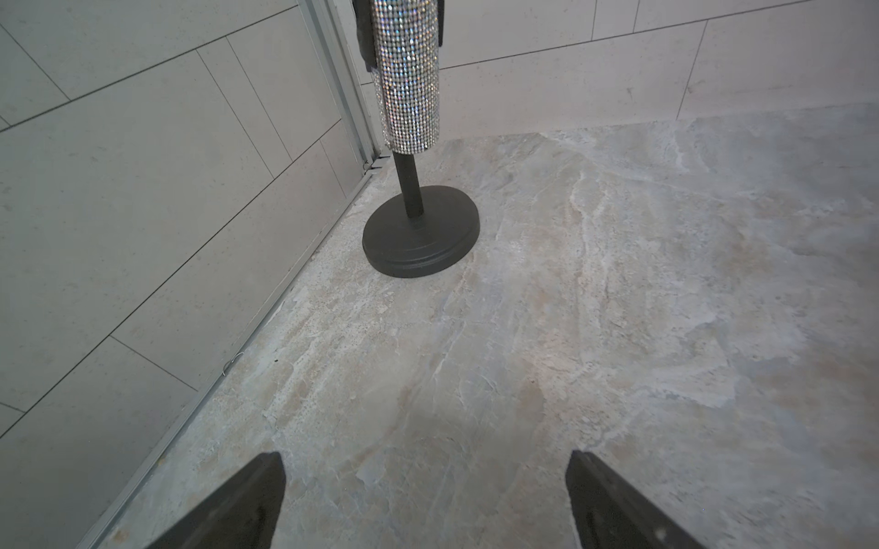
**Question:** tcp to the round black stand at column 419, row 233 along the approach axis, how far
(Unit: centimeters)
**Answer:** 19.6

